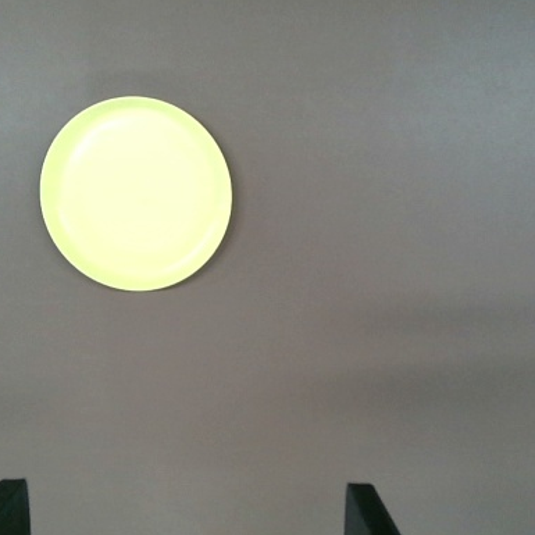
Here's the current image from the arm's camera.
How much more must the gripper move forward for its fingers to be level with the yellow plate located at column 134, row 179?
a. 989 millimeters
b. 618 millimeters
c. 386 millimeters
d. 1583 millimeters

c. 386 millimeters

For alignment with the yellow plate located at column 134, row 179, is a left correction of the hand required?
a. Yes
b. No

a. Yes

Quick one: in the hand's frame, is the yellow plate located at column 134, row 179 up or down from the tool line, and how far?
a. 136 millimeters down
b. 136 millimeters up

b. 136 millimeters up

